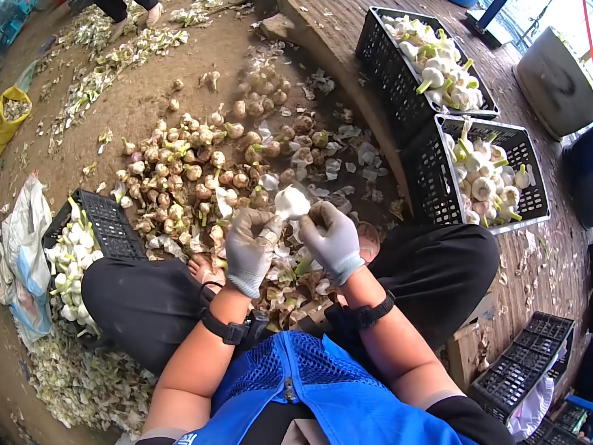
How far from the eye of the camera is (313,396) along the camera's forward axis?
205 mm

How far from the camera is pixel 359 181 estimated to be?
0.789 meters

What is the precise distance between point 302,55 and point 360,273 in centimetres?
91.0

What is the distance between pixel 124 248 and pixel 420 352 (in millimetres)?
793

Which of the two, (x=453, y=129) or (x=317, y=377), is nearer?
(x=317, y=377)

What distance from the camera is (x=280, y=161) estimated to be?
2.565ft

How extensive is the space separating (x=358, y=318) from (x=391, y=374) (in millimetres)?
116

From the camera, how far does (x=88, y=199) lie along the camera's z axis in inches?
22.07

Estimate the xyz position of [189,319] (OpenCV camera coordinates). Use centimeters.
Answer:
(-17.9, 16.5, 37.1)

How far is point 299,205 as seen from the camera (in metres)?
0.376

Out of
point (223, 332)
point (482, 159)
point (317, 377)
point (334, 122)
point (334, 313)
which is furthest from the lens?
point (334, 122)

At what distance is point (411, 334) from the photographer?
324 millimetres

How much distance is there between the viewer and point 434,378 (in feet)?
0.864

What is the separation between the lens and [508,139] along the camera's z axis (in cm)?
57.9

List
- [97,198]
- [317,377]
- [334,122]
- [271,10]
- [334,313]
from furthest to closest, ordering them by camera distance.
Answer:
[271,10], [334,122], [97,198], [334,313], [317,377]

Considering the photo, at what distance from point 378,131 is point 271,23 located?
68.0cm

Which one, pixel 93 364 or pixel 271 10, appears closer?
pixel 93 364

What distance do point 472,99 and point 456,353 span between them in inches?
30.88

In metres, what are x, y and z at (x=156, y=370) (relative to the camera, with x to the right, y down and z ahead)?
(-0.230, 0.245, 0.310)

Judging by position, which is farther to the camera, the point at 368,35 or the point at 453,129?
the point at 368,35

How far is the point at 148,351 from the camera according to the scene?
303 millimetres

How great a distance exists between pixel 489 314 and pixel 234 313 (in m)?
0.835

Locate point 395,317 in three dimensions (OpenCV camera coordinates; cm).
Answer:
(15.2, 14.4, 33.9)
